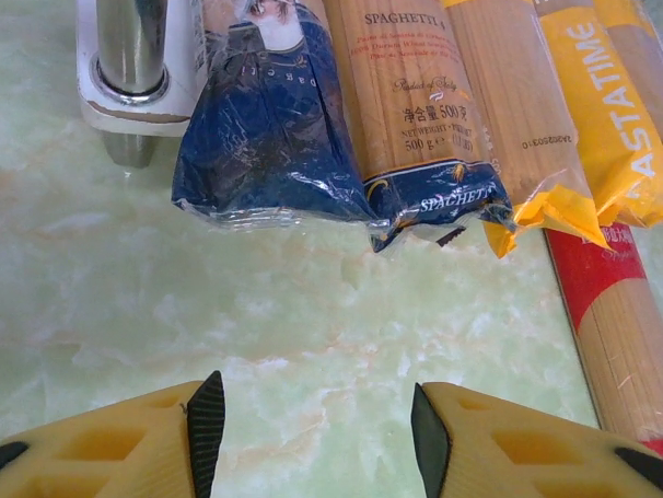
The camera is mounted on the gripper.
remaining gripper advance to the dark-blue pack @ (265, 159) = 8 cm.
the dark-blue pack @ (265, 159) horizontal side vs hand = Left.
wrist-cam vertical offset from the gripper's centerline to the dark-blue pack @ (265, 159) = 2 cm up.
